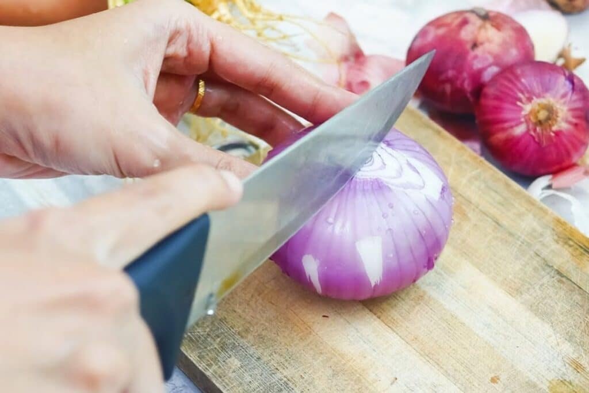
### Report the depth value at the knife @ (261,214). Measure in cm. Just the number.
39.8

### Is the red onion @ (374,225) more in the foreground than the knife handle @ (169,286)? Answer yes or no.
No.

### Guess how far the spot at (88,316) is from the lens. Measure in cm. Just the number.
30.9

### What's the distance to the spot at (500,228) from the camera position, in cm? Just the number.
52.8

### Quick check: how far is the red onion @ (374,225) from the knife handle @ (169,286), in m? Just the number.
0.137

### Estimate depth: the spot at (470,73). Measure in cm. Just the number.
57.4

